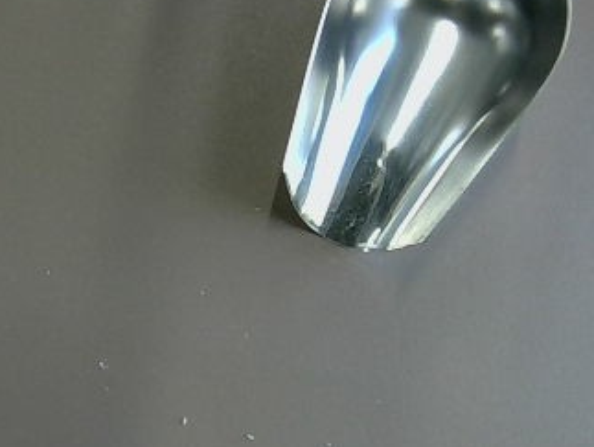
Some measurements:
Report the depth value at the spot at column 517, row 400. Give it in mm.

It's 375 millimeters away.

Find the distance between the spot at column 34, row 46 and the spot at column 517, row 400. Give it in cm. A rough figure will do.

They're about 26 centimeters apart.

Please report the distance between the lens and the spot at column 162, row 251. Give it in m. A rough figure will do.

The camera is 0.37 meters from the spot at column 162, row 251.

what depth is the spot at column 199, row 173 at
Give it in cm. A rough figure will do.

Around 38 centimeters.

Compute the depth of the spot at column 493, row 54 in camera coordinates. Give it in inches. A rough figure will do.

Roughly 15 inches from the viewpoint.

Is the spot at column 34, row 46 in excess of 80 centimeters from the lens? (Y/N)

N

